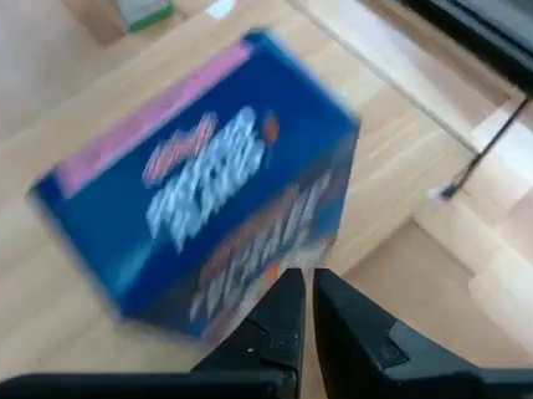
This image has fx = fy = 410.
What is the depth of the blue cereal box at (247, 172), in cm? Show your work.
Actual size: about 7.0 cm
Edges: (97, 281), (340, 107)
Size in pixels = sqrt((340 - 97)^2 + (281 - 107)^2) = 299 px
Distance = focal length * actual size / size in pixels = 410 * 7.0 / 299 = 9.6 cm
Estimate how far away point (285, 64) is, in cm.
10.6
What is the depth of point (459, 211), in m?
0.26
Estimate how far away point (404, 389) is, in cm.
5.1
